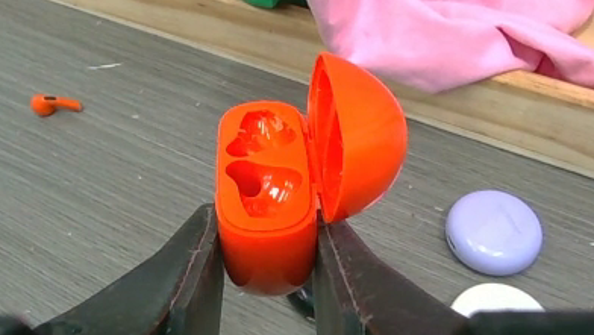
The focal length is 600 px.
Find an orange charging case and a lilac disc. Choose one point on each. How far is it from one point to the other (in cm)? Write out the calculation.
Orange charging case: at (290, 165), depth ≈ 12.6 cm
Lilac disc: at (494, 234), depth ≈ 30.7 cm
Difference in the image plane ≈ 11.7 cm
Depth difference = 30.7 - 12.6 = 18.1 cm
Distance = √(difference in the image plane² + depth difference²) = √(11.7² + 18.1²) = 21.6 cm
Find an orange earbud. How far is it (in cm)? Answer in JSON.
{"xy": [44, 105], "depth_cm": 39.5}
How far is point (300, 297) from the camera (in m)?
0.290
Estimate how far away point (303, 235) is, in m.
0.115
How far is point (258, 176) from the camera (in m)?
0.128
